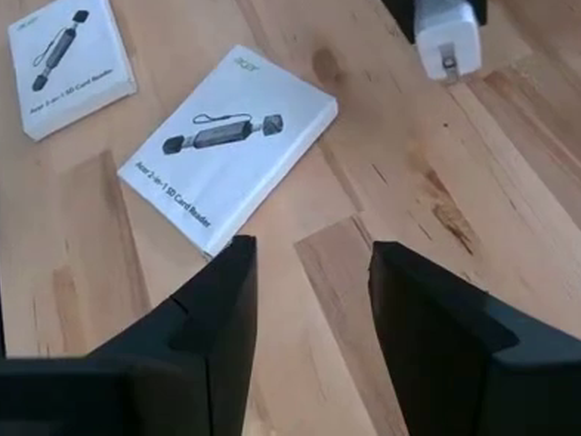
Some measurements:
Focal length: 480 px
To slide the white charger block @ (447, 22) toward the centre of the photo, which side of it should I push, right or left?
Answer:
Right
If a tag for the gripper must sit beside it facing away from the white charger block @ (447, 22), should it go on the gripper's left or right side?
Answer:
Left
